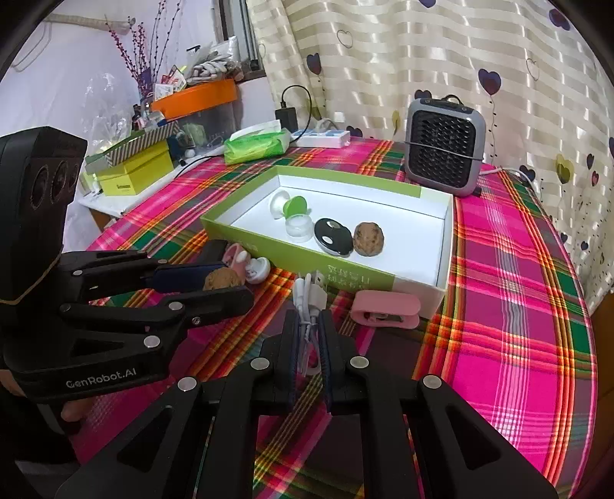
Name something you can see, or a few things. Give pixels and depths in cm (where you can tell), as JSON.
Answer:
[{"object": "pink case", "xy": [386, 309], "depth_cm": 14.6}, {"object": "coiled white cable", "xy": [307, 303]}]

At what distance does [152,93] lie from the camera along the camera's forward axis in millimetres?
516

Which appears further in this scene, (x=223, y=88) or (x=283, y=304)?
(x=223, y=88)

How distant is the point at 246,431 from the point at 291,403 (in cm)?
2.1

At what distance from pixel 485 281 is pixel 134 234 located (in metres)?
0.473

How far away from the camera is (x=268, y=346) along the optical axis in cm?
9.3

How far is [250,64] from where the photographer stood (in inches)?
21.99

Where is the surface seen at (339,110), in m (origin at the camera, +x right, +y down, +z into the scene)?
(0.086, -0.371, 0.513)

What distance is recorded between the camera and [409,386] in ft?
0.223

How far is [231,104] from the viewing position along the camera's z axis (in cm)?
62.1

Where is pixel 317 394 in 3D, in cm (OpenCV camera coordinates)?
(0.7, 8.7, 13.1)

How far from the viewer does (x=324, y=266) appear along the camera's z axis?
0.180 meters

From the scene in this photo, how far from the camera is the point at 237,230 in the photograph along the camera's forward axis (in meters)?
0.210

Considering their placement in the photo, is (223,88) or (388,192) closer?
(388,192)

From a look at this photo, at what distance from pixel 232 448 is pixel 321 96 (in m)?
0.674

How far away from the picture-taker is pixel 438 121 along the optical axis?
23.9cm

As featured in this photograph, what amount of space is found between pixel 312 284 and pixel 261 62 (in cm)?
74.8
